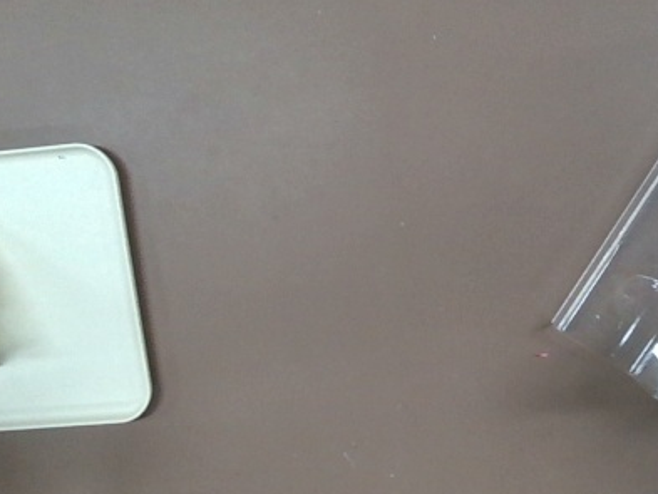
The point at [213, 97] appears at a camera distance of 0.610 metres.
Along the camera's viewing axis, the point at [159, 265] is 0.637 metres out.
Measured in 3D, the distance from the point at [539, 404] to the point at [305, 457] is 0.228 metres.
From the point at [369, 320] to the point at [508, 406] it is 0.151 metres.
From the lens, the point at [508, 406] is about 0.591 metres away.
The depth of the point at [412, 136] is 0.580 metres.
The distance between the lens and the point at [539, 404] is 0.585 metres.
The direct distance between the point at [159, 265] and the point at [213, 97] works out to 0.160 metres.
